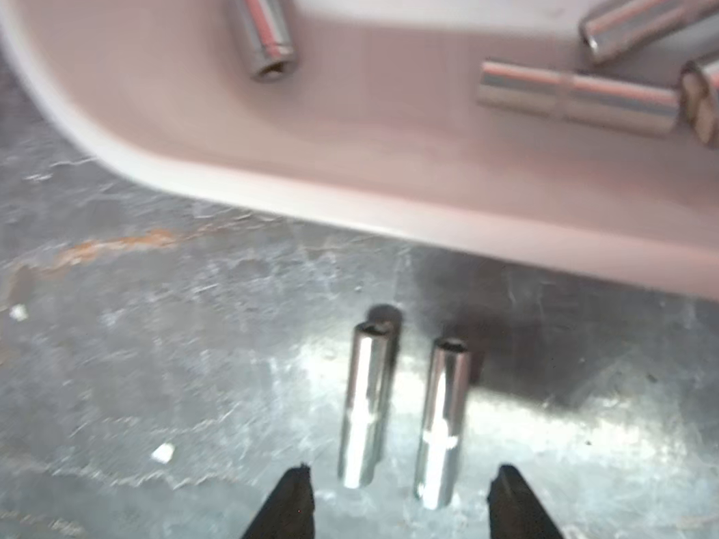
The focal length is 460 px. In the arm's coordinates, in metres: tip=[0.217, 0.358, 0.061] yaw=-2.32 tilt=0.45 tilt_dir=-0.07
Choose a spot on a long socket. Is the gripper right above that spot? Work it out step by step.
Long socket: pixel (450, 360)
Where the gripper would land: (438, 404)
Offset right in the picture ~ 0.003 m
Offset up in the picture ~ 0.013 m
Picture right, in the arm's axes = (cos(yaw), sin(yaw)) = (cos(-2.32), sin(-2.32)) = (-0.681, -0.732)
Picture up, in the arm's axes = (-sin(yaw), cos(yaw)) = (0.732, -0.681)
Move = offset right * picture right + offset up * picture up = 0.003 * (-0.681, -0.732) + 0.013 * (0.732, -0.681) = (0.007, -0.011) m
Goal = tip + move = (0.217, 0.358) + (0.007, -0.011) = (0.224, 0.347) m
Length of the move = sqrt(0.007**2 + (-0.011)**2) = 0.013 m
Lined up (within 0.02 m)? 0.013 < 0.02, so yes
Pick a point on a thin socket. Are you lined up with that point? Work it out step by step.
Thin socket: pixel (577, 98)
Where the gripper would land: (438, 404)
Offset right in the picture ~ 0.034 m
Offset up in the picture ~ 0.079 m
Picture right, in the arm's axes = (cos(yaw), sin(yaw)) = (cos(-2.32), sin(-2.32)) = (-0.681, -0.732)
Picture up, in the arm's axes = (-sin(yaw), cos(yaw)) = (0.732, -0.681)
Move = offset right * picture right + offset up * picture up = 0.034 * (-0.681, -0.732) + 0.079 * (0.732, -0.681) = (0.035, -0.079) m
Goal = tip + move = (0.217, 0.358) + (0.035, -0.079) = (0.252, 0.279) m
Length of the move = sqrt(0.035**2 + (-0.079)**2) = 0.086 m
Lined up (within 0.02 m)? 0.086 >= 0.02, so no
